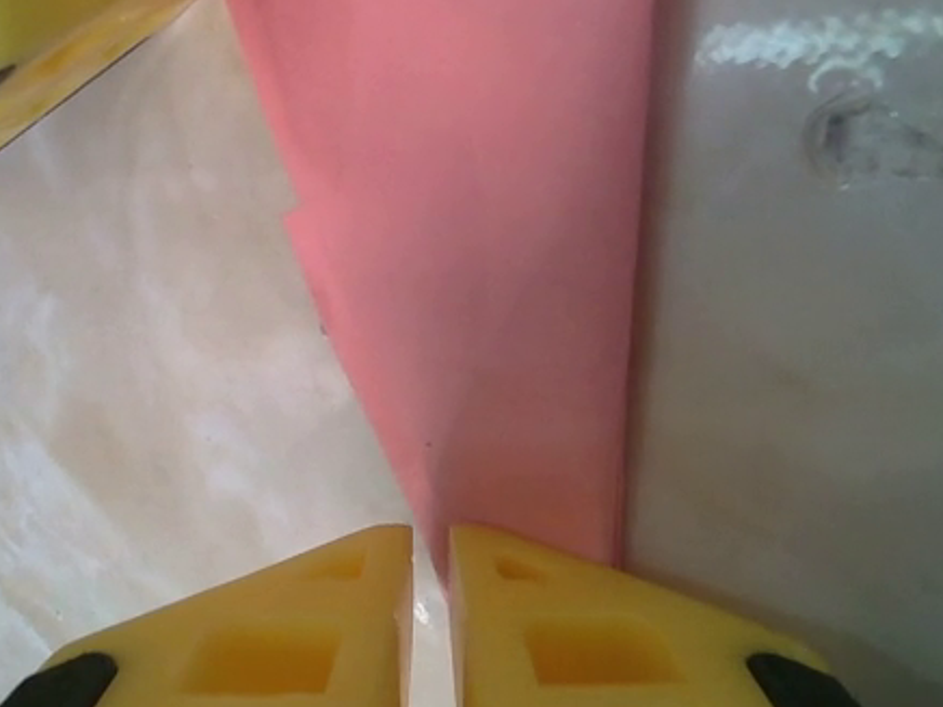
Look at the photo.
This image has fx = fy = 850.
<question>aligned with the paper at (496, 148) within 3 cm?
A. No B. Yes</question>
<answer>A. No</answer>
